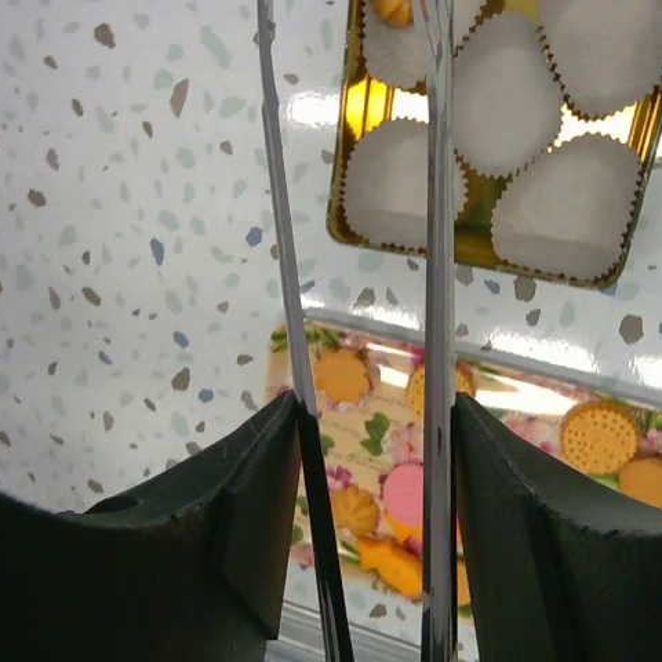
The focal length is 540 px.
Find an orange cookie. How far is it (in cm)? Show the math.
Location: (597, 430)
Opposite edges: (562, 438), (637, 438)
Size in the image = 637 - 562 = 75 px
Actual size ≈ 4.6 cm
Depth = focal length × actual size / size in the image = 540 × 4.6 / 75 = 33.1 cm
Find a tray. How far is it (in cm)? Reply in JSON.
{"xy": [371, 102], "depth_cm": 31.9}
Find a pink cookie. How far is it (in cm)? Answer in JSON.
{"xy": [402, 490], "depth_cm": 40.9}
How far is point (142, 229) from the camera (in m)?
0.428
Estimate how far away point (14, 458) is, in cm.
55.2
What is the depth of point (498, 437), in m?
0.106
